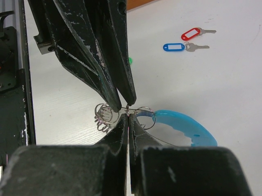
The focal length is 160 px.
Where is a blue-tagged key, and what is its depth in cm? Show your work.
Pixel: (173, 47)
Edges: (163, 47), (184, 46)
Span in pixels = sqrt((184 - 163)**2 + (47 - 46)**2) = 21 px
Real span ~ 4.8 cm
Distance = focal length * real span / span in pixels = 160 * 4.8 / 21 = 36.6 cm
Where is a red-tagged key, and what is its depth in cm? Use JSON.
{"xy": [190, 33], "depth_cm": 37.6}
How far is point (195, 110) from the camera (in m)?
0.30
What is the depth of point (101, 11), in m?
0.12
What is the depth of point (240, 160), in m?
0.26
